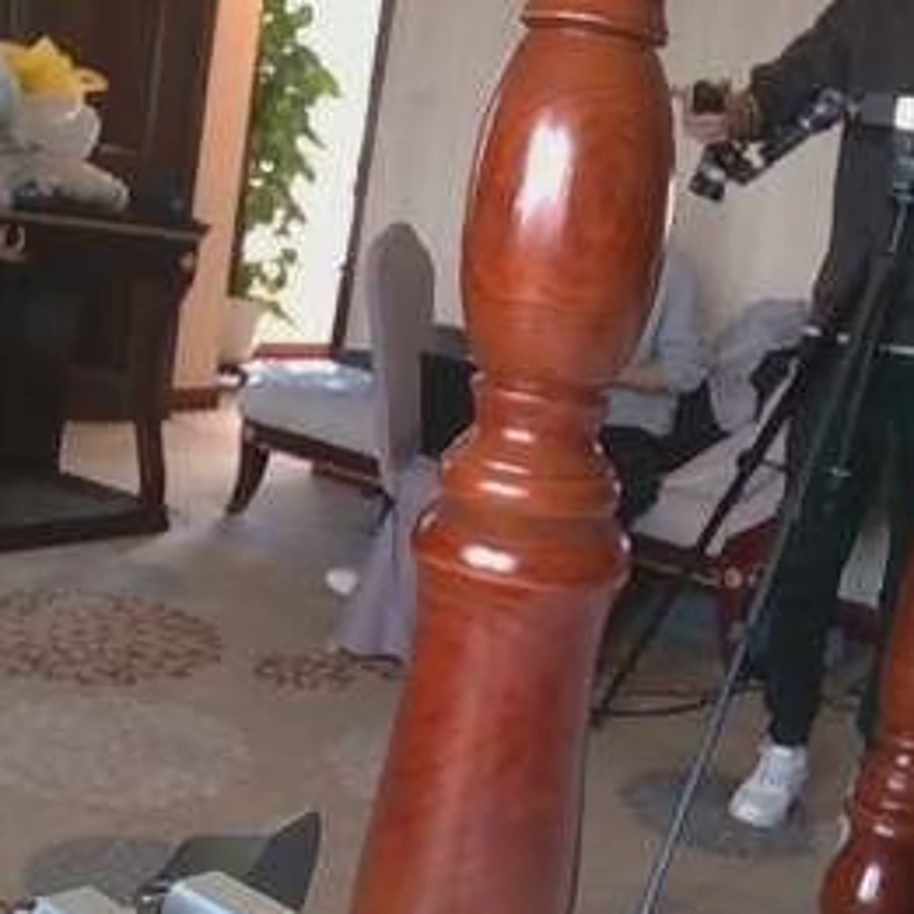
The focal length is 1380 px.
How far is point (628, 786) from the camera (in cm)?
251.7
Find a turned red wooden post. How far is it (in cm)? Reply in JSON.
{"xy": [523, 555], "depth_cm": 53.8}
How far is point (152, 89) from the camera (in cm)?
477.3
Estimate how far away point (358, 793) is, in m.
2.273
